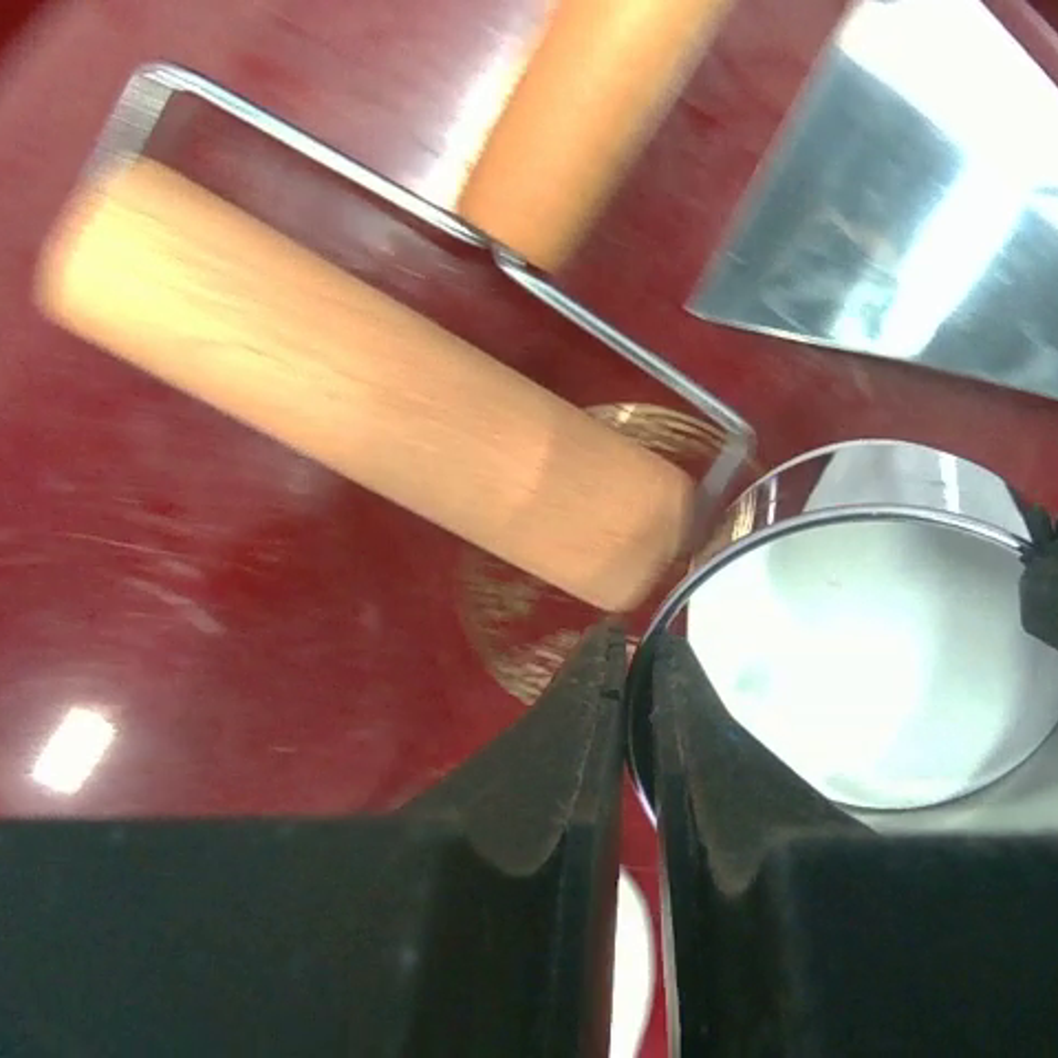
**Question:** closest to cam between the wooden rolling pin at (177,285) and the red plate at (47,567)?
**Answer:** The wooden rolling pin

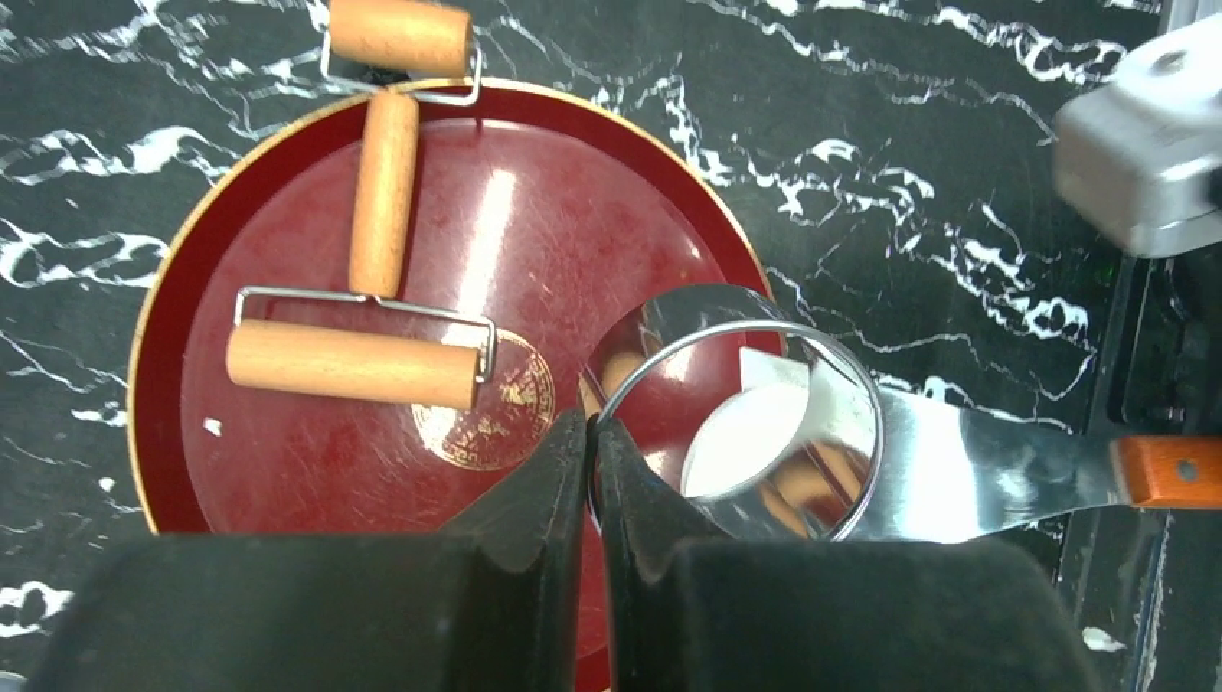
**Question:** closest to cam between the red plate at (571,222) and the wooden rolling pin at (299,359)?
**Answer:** The wooden rolling pin

